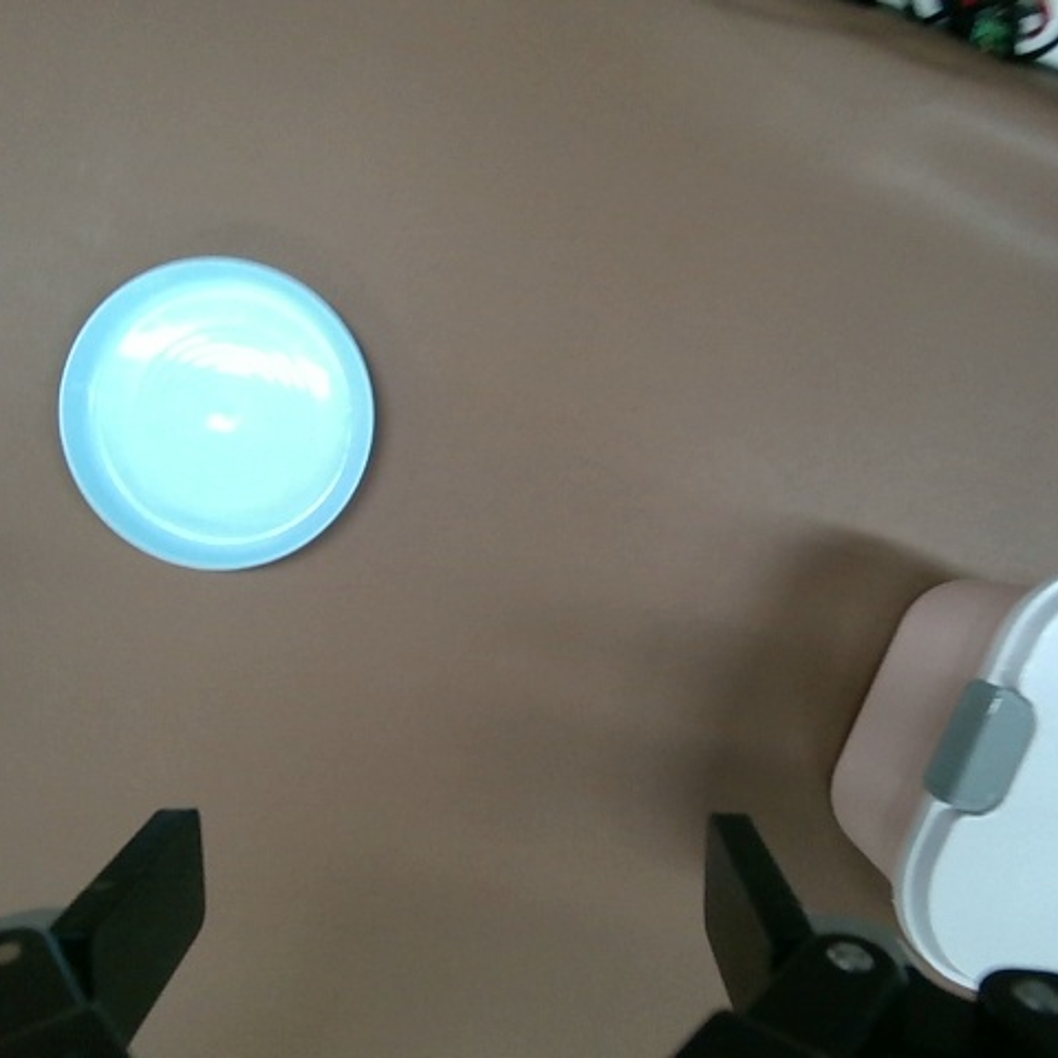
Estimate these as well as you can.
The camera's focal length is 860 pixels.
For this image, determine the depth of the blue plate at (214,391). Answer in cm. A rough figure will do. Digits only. 52
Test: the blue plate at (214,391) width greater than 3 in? Yes.
